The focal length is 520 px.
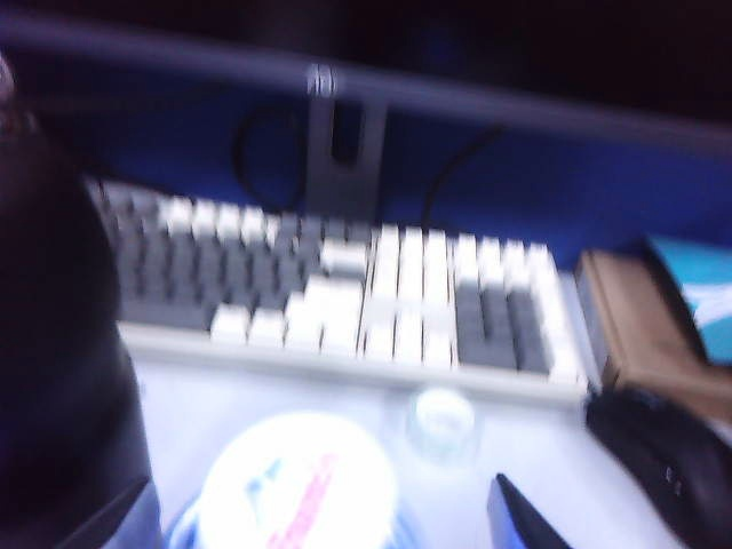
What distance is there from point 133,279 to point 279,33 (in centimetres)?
18.9

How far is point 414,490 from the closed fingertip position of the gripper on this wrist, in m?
0.216

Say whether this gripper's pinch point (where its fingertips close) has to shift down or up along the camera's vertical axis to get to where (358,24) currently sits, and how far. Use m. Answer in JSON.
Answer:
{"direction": "up", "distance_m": 0.182}

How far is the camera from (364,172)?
17.79 inches

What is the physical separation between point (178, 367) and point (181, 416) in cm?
4.4

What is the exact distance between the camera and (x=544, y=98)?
313 millimetres

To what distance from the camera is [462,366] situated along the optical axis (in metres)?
0.339

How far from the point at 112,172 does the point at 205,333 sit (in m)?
0.304

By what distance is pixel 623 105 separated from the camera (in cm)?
30.9

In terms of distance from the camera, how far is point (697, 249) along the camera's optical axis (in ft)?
1.473

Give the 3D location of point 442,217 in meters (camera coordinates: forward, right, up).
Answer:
(0.499, 0.067, 0.053)

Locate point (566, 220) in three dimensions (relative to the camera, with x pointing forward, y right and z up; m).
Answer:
(0.484, 0.180, 0.049)

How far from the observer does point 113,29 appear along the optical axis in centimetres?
32.3

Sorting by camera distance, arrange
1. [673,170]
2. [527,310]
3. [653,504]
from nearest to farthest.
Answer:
[653,504] < [527,310] < [673,170]

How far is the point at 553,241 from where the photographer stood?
1.637ft

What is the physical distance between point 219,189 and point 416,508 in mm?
380

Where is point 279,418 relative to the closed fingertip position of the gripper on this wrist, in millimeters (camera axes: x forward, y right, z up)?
(228, -49, -53)

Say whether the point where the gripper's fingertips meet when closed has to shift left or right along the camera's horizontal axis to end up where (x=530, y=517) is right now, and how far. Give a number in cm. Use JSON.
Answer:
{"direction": "right", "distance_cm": 3.5}

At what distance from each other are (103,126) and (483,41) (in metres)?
0.396

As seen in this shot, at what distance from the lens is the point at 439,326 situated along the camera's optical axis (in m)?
0.361

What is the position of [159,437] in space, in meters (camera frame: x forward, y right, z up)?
(0.304, -0.124, -0.096)

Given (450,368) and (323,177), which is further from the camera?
(323,177)

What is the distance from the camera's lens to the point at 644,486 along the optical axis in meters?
0.306

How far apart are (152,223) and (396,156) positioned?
0.213 meters

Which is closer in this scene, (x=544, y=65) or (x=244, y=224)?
(x=544, y=65)

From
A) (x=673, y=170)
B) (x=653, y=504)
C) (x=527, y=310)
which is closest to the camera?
(x=653, y=504)

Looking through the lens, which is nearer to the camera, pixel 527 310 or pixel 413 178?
pixel 527 310
